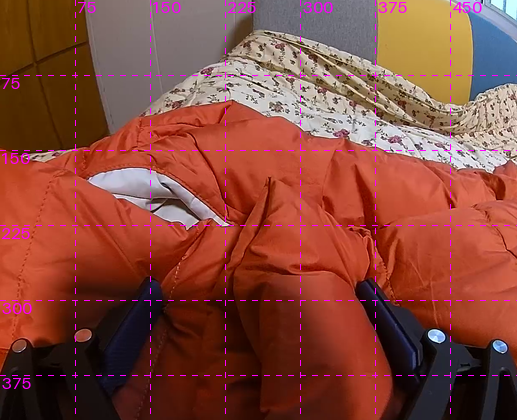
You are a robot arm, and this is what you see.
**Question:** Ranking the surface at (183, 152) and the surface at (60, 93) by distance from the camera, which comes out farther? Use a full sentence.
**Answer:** As for the surface at (183, 152) and the surface at (60, 93), the farther away is the surface at (60, 93).

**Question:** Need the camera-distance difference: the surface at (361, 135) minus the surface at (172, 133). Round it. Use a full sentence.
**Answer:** The surface at (361, 135) sits deeper in the scene than the surface at (172, 133), by 25 centimeters.

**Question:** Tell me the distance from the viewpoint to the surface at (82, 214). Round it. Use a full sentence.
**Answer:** The surface at (82, 214) appears at a camera distance of 9 centimeters.

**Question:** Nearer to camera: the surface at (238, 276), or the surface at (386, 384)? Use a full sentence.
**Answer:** Looking at the surface at (238, 276) and the surface at (386, 384), what sits nearer the lens is the surface at (386, 384).

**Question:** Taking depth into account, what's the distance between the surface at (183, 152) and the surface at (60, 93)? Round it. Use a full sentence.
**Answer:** The surface at (183, 152) and the surface at (60, 93) sit about 131 centimeters from each other.

